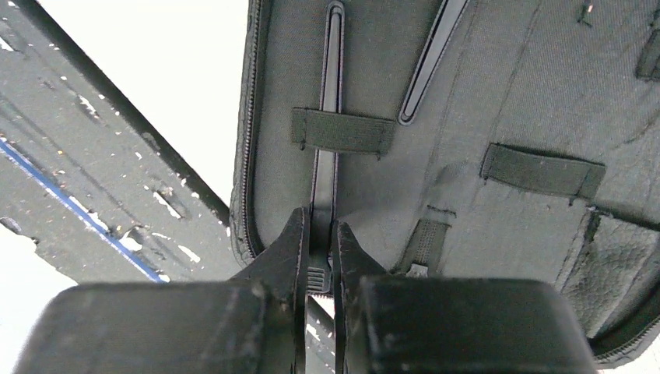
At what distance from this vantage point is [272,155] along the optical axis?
160 mm

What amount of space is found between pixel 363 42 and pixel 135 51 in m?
0.099

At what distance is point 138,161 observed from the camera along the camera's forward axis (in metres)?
0.169

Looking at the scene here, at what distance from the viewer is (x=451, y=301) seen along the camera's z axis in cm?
3.3

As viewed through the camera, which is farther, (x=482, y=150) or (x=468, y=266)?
(x=468, y=266)

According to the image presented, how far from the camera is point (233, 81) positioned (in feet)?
0.494

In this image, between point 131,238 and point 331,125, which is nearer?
point 331,125

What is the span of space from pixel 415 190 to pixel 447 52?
6.1 centimetres

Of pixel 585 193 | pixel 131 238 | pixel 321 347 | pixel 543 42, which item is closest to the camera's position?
pixel 543 42

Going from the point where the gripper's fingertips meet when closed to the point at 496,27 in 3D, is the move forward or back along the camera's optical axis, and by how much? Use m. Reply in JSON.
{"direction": "back", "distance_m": 0.019}

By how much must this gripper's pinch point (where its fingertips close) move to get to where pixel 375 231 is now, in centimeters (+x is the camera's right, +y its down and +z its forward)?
(2.5, 0.5, 2.0)

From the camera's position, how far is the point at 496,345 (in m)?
0.031

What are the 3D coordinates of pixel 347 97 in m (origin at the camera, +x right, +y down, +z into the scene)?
(0.007, -0.039, 0.144)

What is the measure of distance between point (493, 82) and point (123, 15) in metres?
0.157

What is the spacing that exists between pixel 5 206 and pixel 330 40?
19.3 cm

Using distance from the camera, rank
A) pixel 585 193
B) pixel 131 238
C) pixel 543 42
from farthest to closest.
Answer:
pixel 131 238
pixel 585 193
pixel 543 42

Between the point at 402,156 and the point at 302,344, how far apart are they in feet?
0.296

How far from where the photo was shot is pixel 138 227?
187 mm

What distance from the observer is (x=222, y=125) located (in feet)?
0.526

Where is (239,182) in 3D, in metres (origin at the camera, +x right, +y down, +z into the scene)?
(-0.046, -0.003, 0.166)

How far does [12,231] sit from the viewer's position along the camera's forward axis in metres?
0.186

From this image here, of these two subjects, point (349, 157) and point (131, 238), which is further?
point (131, 238)

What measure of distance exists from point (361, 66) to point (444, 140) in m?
0.048

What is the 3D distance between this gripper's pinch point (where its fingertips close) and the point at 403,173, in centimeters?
4.4

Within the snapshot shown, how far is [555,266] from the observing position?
172 mm

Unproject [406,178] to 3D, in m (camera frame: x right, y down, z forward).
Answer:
(0.035, -0.005, 0.156)

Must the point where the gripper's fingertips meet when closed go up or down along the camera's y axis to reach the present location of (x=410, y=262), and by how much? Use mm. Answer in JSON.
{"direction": "down", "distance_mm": 21}
